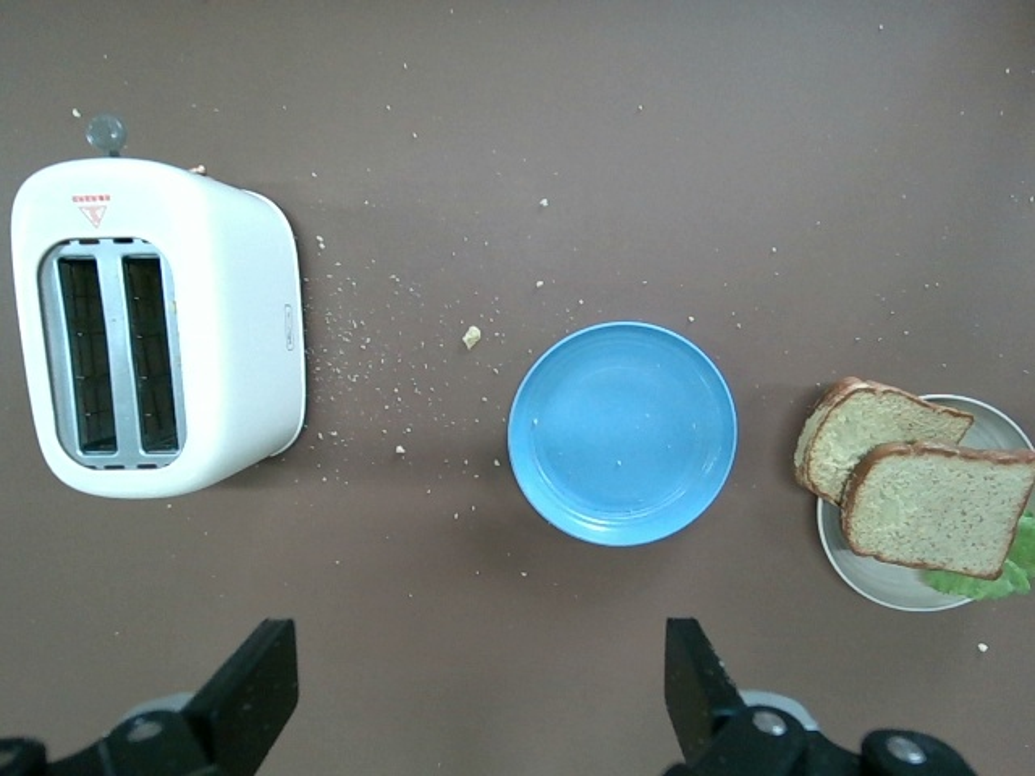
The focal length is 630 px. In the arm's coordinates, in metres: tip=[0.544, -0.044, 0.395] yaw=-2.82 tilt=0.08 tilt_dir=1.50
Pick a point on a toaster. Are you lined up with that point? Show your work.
Toaster: at (159, 291)
Where the gripper would land: (524, 395)
Error right in the picture ≈ -0.233 m
Error up in the picture ≈ 0.094 m
Picture right, in the arm's axes = (cos(yaw), sin(yaw)) = (cos(-2.82), sin(-2.82)) = (-0.949, -0.316)
Picture up, in the arm's axes = (-sin(yaw), cos(yaw)) = (0.316, -0.949)
Move = error right · picture right + error up · picture up = -0.233 · (-0.949, -0.316) + 0.094 · (0.316, -0.949) = (0.251, -0.016) m
Target = tip + move = (0.544, -0.044) + (0.251, -0.016) = (0.795, -0.060) m
Distance to move = √(0.251² + (-0.016)²) = 0.252 m
Lined up (within 0.02 m)? 0.252 ≥ 0.02, so no
